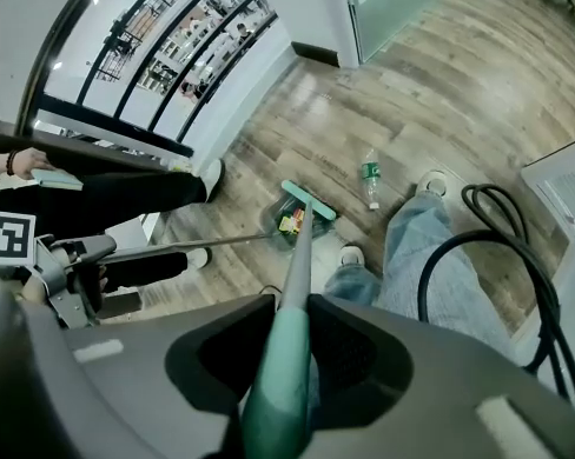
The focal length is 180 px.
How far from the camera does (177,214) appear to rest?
123.2 cm

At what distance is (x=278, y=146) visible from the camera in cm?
86.6

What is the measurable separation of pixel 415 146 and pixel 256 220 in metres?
0.824

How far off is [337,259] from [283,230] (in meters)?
0.272

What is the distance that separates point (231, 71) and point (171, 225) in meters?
1.188

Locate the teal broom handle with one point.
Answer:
[291, 293]

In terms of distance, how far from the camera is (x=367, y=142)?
68.4 centimetres

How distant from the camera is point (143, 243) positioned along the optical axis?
214.3cm

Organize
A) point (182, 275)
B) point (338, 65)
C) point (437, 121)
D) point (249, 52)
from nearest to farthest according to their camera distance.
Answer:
point (437, 121) → point (338, 65) → point (249, 52) → point (182, 275)

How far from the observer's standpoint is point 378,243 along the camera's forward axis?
68.1 cm

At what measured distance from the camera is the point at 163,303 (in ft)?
4.475

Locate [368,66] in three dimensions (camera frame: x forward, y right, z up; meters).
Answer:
(0.648, 0.411, 0.827)

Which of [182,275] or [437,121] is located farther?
[182,275]

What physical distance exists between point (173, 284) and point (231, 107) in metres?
1.333

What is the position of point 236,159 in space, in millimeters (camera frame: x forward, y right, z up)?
(986, -305, 409)

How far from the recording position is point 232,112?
2.877 ft

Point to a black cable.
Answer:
(489,234)

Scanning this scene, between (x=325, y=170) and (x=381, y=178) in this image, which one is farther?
(x=325, y=170)

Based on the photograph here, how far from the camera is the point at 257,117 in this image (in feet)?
3.031
